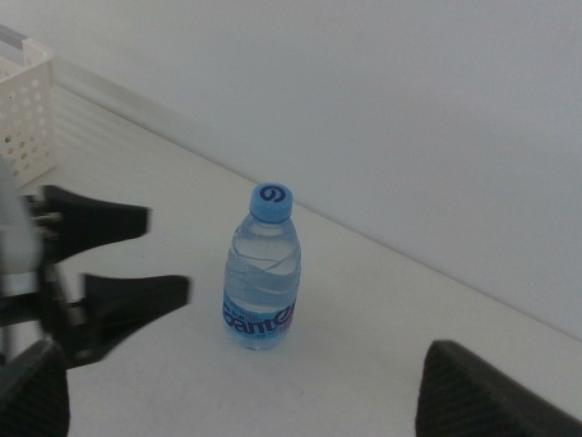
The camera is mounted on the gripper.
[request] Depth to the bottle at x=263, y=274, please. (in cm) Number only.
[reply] 45.0
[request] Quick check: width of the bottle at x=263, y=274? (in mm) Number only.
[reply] 59
